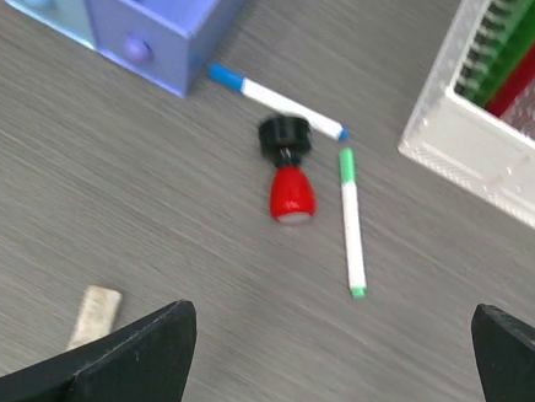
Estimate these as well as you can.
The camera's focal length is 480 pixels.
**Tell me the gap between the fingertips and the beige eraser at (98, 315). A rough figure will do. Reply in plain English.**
Around 0.22 m, I'd say.

